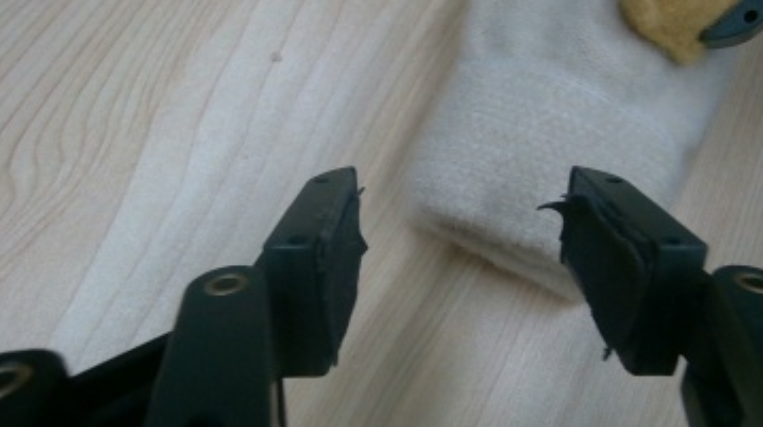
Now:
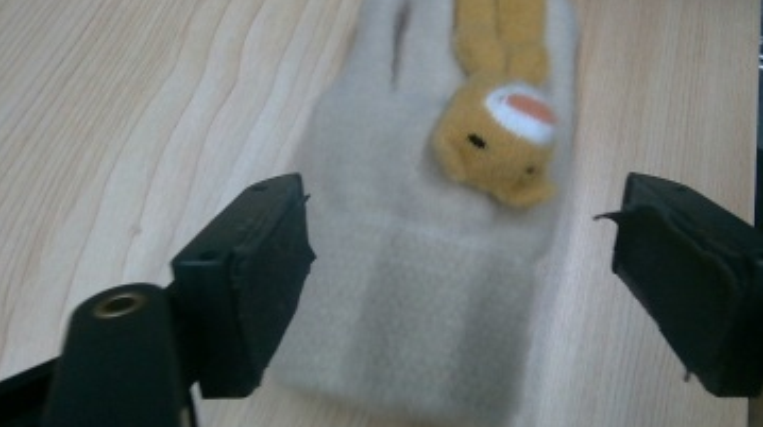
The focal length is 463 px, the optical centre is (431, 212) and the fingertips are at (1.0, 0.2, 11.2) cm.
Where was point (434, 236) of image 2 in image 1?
[597, 96]
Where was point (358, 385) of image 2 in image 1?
[499, 218]
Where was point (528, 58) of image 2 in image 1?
out of view
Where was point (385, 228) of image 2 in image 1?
[549, 78]
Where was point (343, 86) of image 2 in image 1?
out of view
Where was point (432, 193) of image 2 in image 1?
[605, 50]
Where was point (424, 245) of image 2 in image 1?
[585, 102]
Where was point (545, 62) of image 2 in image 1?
out of view
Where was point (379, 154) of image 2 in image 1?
[556, 3]
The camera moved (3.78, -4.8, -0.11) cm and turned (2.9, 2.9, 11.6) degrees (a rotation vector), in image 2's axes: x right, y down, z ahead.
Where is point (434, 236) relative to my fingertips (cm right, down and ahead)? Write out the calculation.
In image 1: (597, 96)
Lens distortion: small
Corrected for the turn = (597, 96) rotated by (-2.9, -2.9, -11.6) degrees = (546, 94)
Shift in y = 94 - 236 = -142 px
Pixels from centre = 94 - 212 = -118 px
Depth = (focal length × move down - pixels from centre × move ahead) / shift = (463 × (-4.8) - (-118) × (-0.11)) / (-142) = (-2222.4 - 12.98) / (-142) = -2235.38 / (-142) = 15.7 cm
Right of the camera = (x - centre x) × depth / focal length = (434 - 431) × 15.7 / 463 = 0.1 cm
Down from the camera = (y - centre y) × depth / focal length = (236 - 212) × 15.7 / 463 = 0.8 cm
Offset = (right, down, depth) - fingertips = (0.1, 0.8, 15.7) - (1.0, 0.2, 11.2) = (-0.9, 0.6, 4.5) cm
Would closing now pinch that exact spot? no
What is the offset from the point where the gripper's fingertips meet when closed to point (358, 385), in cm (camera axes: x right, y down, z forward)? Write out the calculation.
In image 1: (499, 218)
Lens distortion: small
Corrected for the turn = (499, 218) rotated by (-2.9, -2.9, -11.6) degrees = (478, 230)
Shift in y = 230 - 385 = -155 px
Pixels from centre = 230 - 212 = 18 px
Depth = (focal length × move down - pixels from centre × move ahead) / shift = (463 × (-4.8) - 18 × (-0.11)) / (-155) = (-2222.4 - (-1.98)) / (-155) = -2220.42 / (-155) = 14.3 cm
Right of the camera = (x - centre x) × depth / focal length = (358 - 431) × 14.3 / 463 = -2.3 cm
Down from the camera = (y - centre y) × depth / focal length = (385 - 212) × 14.3 / 463 = 5.3 cm
Offset = (right, down, depth) - fingertips = (-2.3, 5.3, 14.3) - (1.0, 0.2, 11.2) = (-3.3, 5.1, 3.1) cm
Would closing now pinch that exact spot? no
